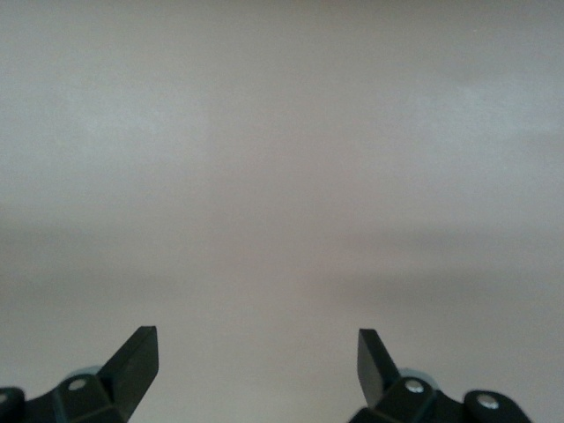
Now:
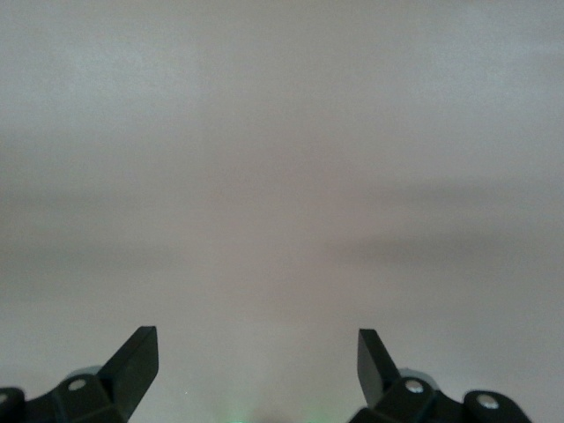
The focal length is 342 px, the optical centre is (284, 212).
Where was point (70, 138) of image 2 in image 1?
[78, 196]
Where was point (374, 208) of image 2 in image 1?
[378, 274]
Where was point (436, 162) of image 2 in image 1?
[439, 231]
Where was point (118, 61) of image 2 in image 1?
[133, 125]
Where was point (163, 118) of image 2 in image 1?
[172, 180]
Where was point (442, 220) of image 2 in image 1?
[446, 288]
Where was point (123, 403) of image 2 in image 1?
on the gripper
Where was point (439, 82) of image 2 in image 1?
[440, 155]
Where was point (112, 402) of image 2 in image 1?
on the gripper
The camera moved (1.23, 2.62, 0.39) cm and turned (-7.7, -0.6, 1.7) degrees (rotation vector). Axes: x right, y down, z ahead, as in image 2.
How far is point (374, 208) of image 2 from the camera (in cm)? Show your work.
Same point in image 1: (378, 274)
Lens distortion: small
With the camera's turn undone = (378, 274) rotated by (7.7, 0.6, -1.7) degrees = (382, 225)
Disparity in y = 225 − 208 = 17 px
Pixels from centre = 225 − 212 = 13 px
Depth = (focal length × move down − pixels from centre × move ahead) / disparity = (342 × 2.62 − 13 × 0.39) / 17 = (896.04 − 5.07) / 17 = 890.97 / 17 = 52.4 cm
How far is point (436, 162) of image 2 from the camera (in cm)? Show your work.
Same point in image 1: (439, 231)
Lens distortion: small
With the camera's turn undone = (439, 231) rotated by (7.7, 0.6, -1.7) degrees = (444, 180)
Disparity in y = 180 − 162 = 18 px
Pixels from centre = 180 − 212 = -32 px
Depth = (focal length × move down − pixels from centre × move ahead) / disparity = (342 × 2.62 − (-32) × 0.39) / 18 = (896.04 − (-12.48)) / 18 = 908.52 / 18 = 50.5 cm
